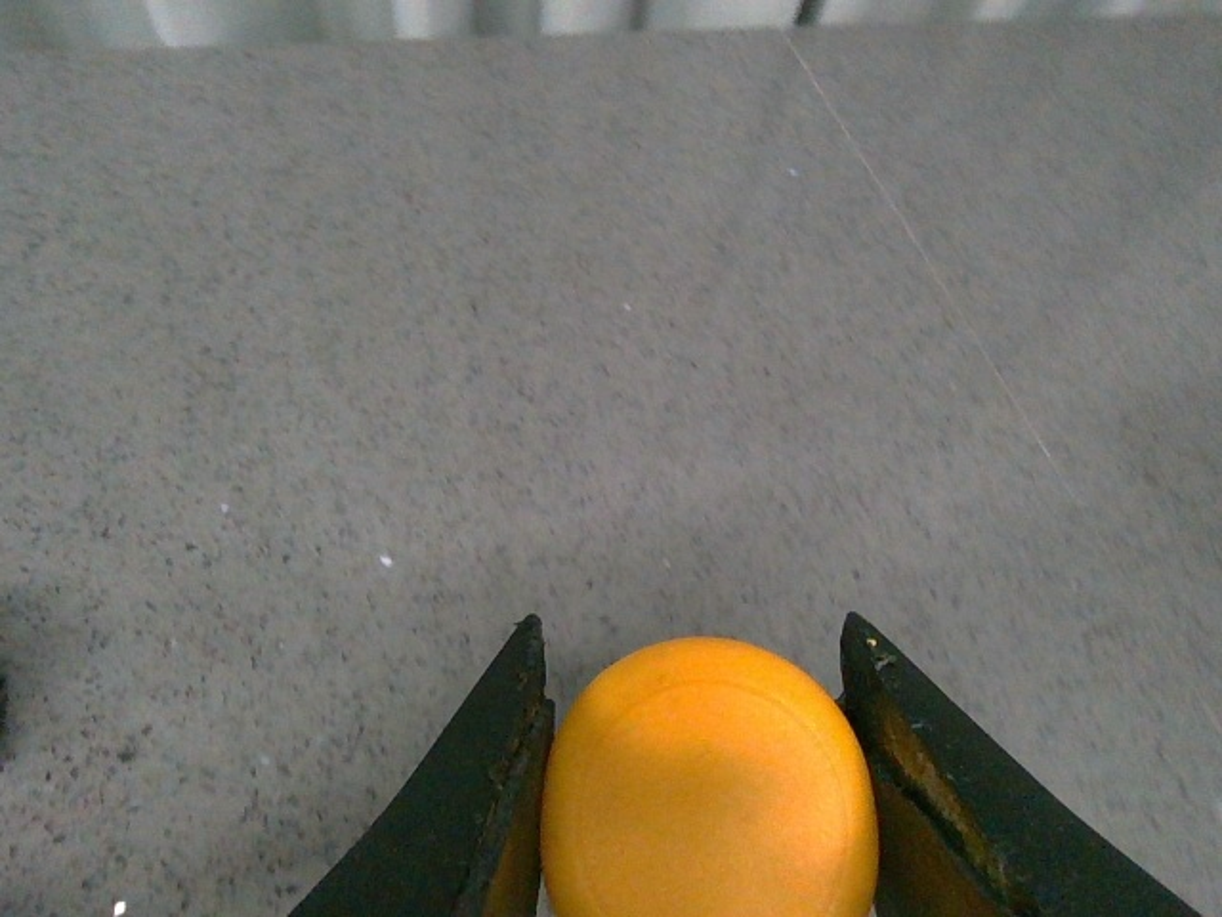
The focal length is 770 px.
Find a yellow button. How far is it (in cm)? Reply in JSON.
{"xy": [707, 791], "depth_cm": 7.6}
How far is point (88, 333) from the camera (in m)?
0.280
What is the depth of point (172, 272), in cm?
30.1
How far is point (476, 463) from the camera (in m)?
0.276
